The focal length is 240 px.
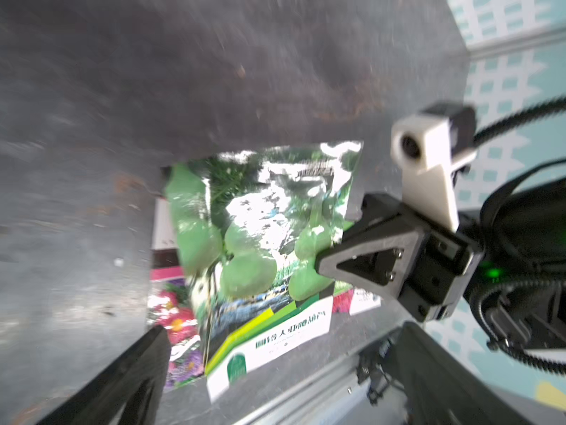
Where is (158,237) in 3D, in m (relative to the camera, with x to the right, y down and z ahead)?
(-0.106, 0.019, 0.202)

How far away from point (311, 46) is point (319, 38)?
20 mm

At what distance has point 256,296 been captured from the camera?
0.559ft

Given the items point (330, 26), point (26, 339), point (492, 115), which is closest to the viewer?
point (26, 339)

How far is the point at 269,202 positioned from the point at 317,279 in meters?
0.09

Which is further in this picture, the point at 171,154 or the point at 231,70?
the point at 231,70

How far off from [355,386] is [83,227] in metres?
0.56

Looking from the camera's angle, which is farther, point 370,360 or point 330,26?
point 370,360

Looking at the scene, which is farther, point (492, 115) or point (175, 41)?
point (492, 115)

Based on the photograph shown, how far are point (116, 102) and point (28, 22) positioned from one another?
0.175ft

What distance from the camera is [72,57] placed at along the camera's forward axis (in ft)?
0.49

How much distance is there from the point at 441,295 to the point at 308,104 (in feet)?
0.76

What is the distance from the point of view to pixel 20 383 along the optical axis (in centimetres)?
16.2

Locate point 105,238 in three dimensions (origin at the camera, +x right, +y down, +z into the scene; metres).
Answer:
(-0.134, 0.018, 0.179)

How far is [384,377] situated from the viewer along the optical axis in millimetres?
561

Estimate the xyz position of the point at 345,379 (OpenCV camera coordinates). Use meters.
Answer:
(0.122, 0.306, 0.473)

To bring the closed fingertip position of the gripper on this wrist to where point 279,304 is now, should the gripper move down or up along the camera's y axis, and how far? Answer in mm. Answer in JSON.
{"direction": "down", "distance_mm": 19}

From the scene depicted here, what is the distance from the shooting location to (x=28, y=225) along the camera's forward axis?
0.15 metres

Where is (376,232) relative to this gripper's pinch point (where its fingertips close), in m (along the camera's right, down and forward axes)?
(0.073, -0.034, 0.090)

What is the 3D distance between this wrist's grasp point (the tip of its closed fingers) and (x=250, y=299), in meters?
0.08

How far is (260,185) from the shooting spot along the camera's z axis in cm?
12.8

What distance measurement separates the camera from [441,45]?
51.8 cm

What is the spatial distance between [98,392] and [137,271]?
5.90 inches

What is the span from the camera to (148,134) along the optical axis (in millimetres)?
185

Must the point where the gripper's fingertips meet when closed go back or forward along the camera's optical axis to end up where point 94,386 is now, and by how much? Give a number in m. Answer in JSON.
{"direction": "back", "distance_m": 0.030}

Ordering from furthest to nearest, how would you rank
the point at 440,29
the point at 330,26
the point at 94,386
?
the point at 440,29 → the point at 330,26 → the point at 94,386

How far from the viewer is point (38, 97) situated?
0.14m
